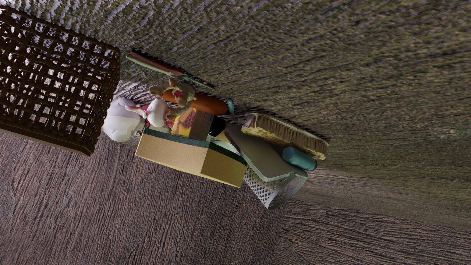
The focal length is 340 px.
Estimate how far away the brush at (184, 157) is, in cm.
89.2
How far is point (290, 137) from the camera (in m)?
0.847
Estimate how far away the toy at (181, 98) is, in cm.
74.5
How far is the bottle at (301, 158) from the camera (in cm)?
88.2
